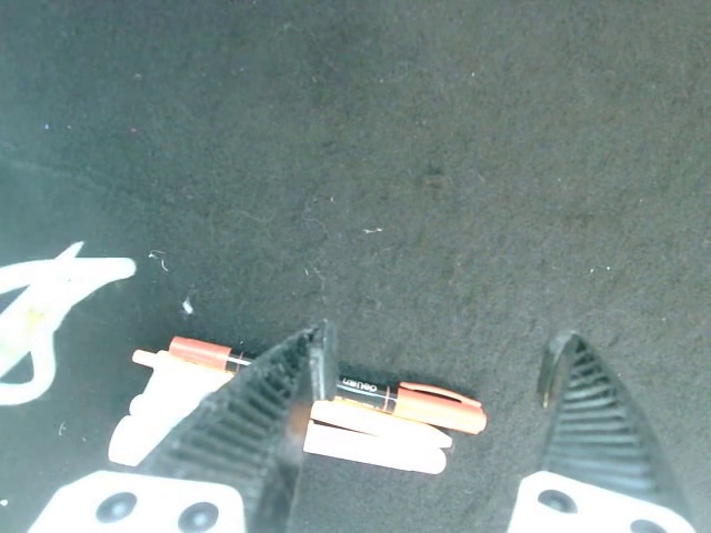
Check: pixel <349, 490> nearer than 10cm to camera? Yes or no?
No.

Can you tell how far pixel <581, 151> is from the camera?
Approx. 21.0cm.

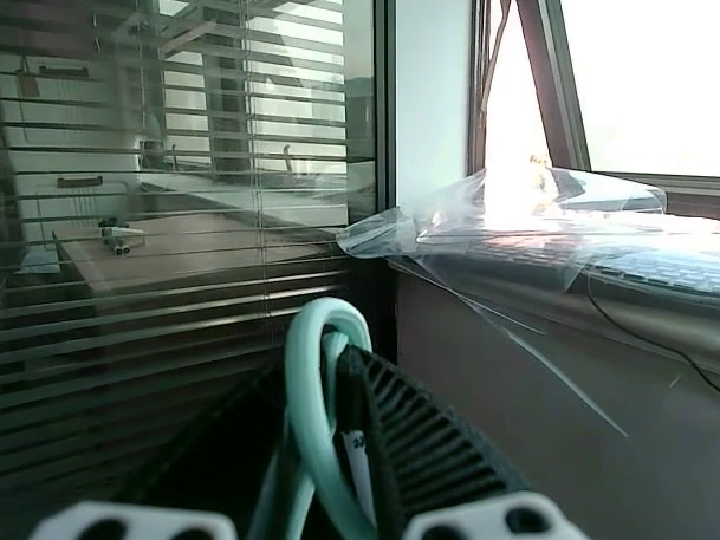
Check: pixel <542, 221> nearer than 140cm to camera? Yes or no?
Yes.

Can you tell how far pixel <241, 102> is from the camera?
Approx. 60.0cm.

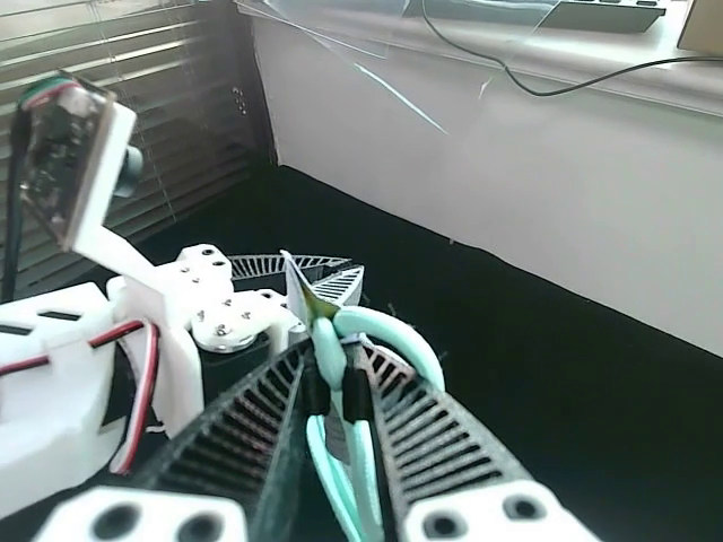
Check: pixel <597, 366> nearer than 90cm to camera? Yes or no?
Yes.

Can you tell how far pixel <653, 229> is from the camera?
Approx. 48.7cm.

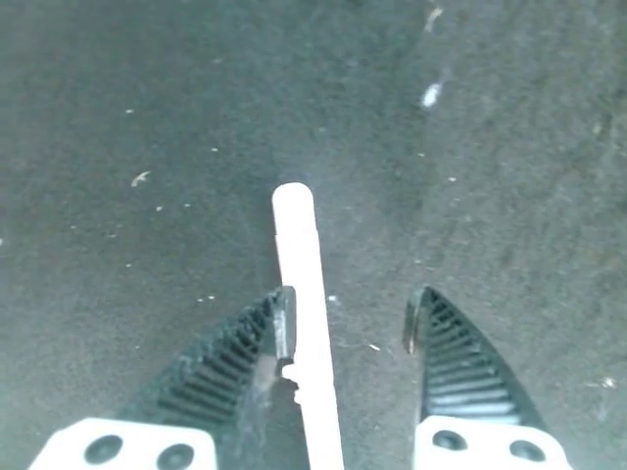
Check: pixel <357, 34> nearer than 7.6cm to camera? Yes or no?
No.

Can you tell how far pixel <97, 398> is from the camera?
Approx. 18.4cm.

